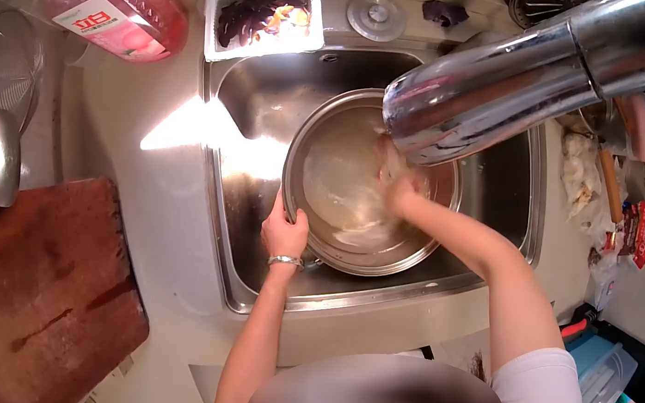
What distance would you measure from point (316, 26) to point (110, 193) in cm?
36.8

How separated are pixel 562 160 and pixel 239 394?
0.678 meters

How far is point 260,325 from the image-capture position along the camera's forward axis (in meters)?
0.346

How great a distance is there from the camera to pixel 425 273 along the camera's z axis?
52.8 centimetres

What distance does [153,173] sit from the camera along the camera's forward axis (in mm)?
350

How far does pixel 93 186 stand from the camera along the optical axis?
0.959 feet

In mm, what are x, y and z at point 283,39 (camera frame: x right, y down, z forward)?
(-48, -205, 314)

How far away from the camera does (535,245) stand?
456mm

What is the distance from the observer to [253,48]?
12.22 inches

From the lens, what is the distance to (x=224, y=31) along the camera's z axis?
304 millimetres

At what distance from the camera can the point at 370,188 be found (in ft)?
1.957

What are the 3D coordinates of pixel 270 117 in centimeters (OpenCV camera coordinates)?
(-10.6, -17.5, 56.2)

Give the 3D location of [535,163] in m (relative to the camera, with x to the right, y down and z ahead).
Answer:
(0.421, -0.072, 0.440)

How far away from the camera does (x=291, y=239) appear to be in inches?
16.23
